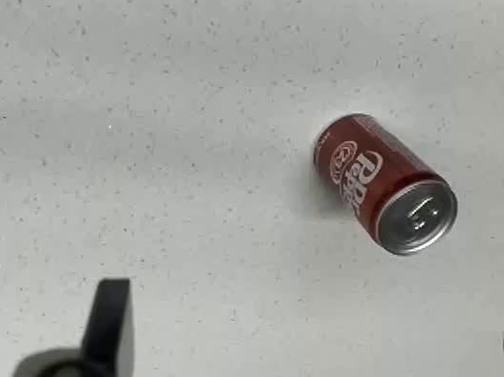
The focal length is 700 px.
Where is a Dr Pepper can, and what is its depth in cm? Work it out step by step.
Pixel: (397, 195)
Opposite edges: (353, 212), (414, 152)
Span in the image = sqrt((414 - 353)^2 + (212 - 152)^2) = 86 px
Physical span: about 5.3 cm
Depth = focal length * physical span / span in the image = 700 * 5.3 / 86 = 43.1 cm
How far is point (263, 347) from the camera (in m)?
0.608
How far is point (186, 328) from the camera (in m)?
0.576
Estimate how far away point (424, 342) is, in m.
0.652
